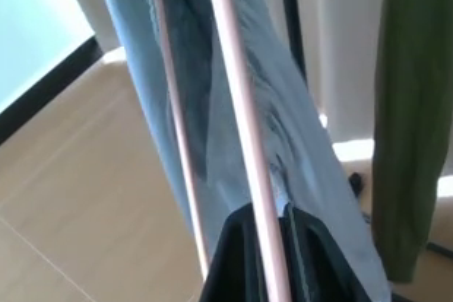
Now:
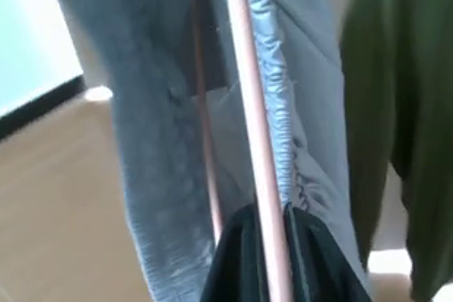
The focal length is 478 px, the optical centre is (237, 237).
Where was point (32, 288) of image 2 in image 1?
[85, 261]
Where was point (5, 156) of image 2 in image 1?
[35, 135]
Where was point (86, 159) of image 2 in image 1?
[115, 125]
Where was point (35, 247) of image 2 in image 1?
[80, 221]
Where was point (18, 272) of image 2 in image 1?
[68, 248]
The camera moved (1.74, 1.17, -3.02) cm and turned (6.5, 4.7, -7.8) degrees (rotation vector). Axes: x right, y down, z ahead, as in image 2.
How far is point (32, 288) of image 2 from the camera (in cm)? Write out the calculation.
In image 1: (85, 261)
Lens distortion: small
Corrected for the turn = (85, 261) rotated by (-6.5, -4.7, 7.8) degrees = (33, 293)
Shift in y = 293 - 288 = 5 px, too small to triangulate
Estimated depth ≈ 133.8 cm
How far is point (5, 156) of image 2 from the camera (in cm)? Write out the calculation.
In image 1: (35, 135)
Lens distortion: small
Corrected for the turn = (35, 135) rotated by (-6.5, -4.7, 7.8) degrees = (5, 158)
Shift in y = 158 - 156 = 2 px, too small to triangulate
Estimated depth ≈ 171.4 cm
